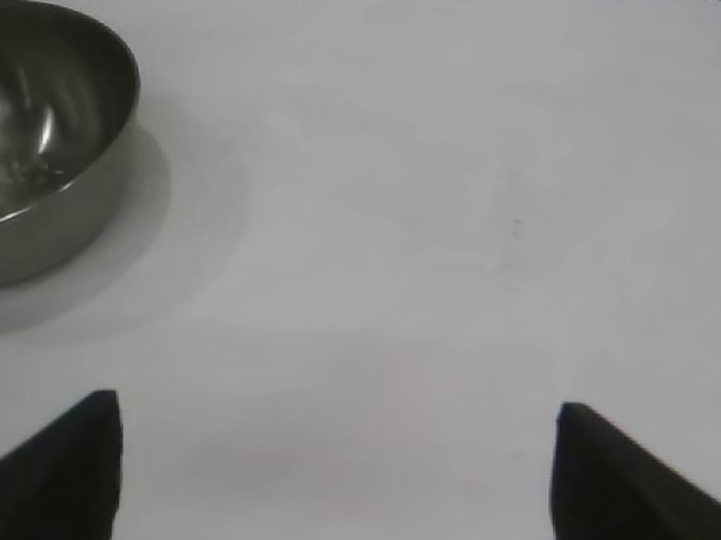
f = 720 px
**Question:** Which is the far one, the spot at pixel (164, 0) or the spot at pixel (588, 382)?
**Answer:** spot at pixel (164, 0)

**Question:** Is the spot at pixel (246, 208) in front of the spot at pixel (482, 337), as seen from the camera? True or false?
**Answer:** false

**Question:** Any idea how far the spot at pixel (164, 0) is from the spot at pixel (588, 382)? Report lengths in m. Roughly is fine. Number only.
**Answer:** 0.49

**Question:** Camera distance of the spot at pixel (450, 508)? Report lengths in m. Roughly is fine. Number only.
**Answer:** 0.33

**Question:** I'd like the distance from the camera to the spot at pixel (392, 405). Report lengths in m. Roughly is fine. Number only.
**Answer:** 0.37

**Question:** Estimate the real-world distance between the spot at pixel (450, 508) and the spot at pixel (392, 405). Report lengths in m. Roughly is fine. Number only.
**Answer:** 0.06

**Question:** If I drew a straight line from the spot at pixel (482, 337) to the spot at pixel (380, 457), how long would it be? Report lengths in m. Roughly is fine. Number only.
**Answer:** 0.09

